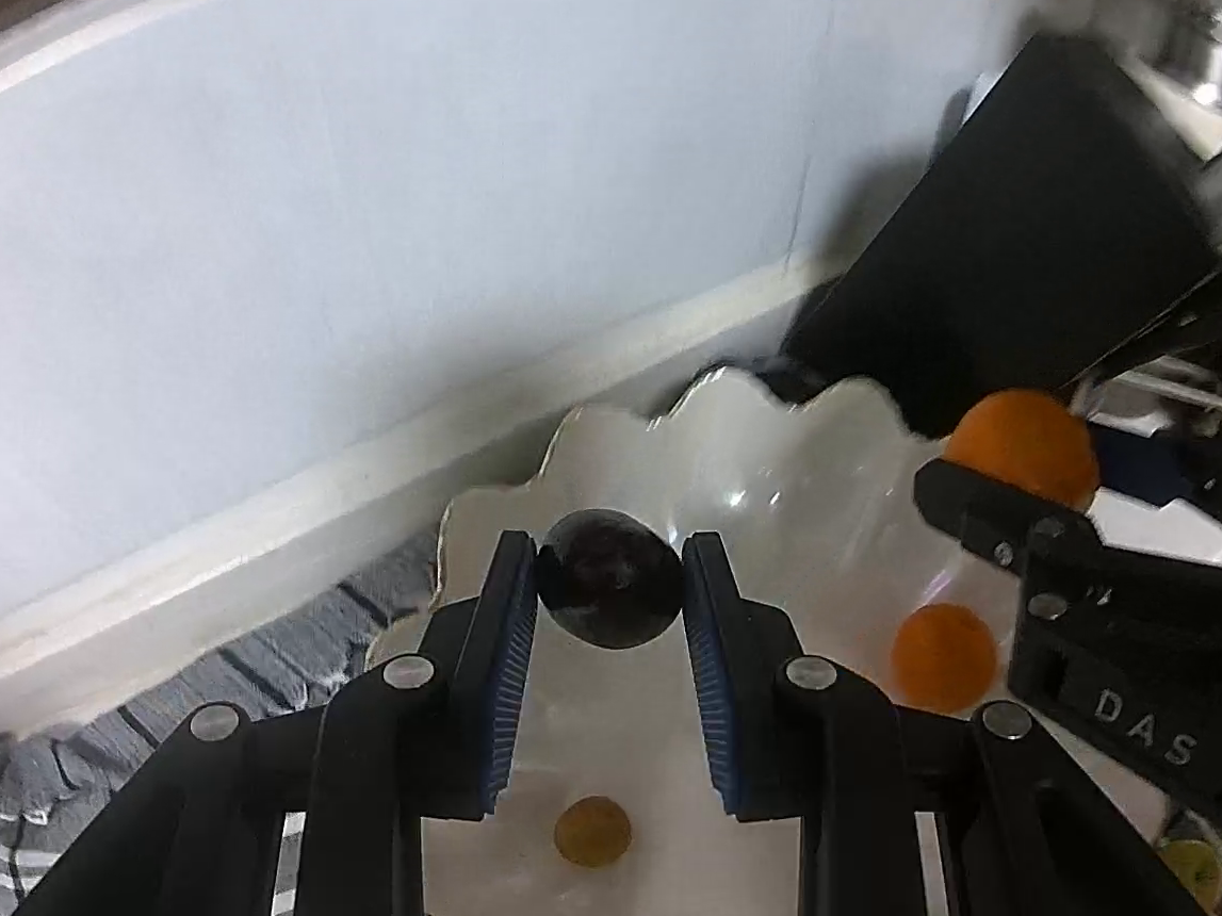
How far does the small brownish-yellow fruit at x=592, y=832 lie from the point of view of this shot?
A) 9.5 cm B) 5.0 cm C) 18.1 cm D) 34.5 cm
C
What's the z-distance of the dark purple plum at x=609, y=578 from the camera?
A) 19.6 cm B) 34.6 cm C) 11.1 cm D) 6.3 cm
C
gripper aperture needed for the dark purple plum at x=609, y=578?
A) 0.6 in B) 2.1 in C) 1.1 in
C
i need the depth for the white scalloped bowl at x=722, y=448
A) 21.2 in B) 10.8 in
B
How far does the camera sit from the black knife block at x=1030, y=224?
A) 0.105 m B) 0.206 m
B
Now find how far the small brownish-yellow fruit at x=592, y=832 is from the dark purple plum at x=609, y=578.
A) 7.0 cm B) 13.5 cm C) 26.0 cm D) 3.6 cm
B
